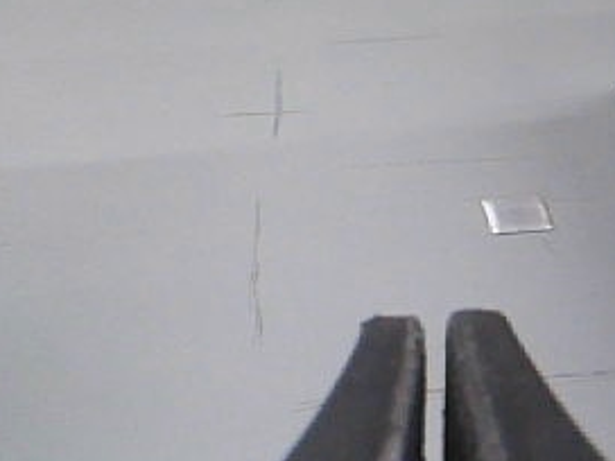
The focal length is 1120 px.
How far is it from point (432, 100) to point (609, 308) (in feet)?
2.88

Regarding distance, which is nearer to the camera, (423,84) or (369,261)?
(369,261)

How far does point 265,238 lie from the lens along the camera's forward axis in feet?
6.74

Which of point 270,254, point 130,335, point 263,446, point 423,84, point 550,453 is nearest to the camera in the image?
point 550,453

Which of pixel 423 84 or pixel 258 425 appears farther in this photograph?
pixel 423 84

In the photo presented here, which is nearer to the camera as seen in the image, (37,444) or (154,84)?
(37,444)

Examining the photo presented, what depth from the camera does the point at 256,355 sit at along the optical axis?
175.3cm

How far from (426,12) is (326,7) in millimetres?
287

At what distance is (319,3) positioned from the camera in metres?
3.14

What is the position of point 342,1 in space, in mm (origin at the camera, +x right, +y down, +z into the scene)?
(96, -651, 3146)

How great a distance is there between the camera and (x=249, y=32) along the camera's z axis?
9.772 feet

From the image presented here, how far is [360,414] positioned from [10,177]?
232.9 centimetres

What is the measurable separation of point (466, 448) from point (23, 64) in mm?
2902

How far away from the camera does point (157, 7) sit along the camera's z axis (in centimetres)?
320.9

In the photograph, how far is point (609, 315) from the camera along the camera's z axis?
175.3cm

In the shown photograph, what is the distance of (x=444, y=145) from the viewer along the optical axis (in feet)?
7.60

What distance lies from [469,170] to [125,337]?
0.77 meters

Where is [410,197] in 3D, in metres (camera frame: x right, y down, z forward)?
(0.195, -0.061, 2.130)

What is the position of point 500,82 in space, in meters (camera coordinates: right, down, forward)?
(0.451, -0.346, 2.584)

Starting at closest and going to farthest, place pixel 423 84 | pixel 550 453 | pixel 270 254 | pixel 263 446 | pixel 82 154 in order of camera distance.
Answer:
pixel 550 453
pixel 263 446
pixel 270 254
pixel 82 154
pixel 423 84

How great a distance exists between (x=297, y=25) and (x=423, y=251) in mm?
1223

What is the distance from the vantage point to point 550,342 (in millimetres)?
1706

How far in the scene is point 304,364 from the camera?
5.640 feet
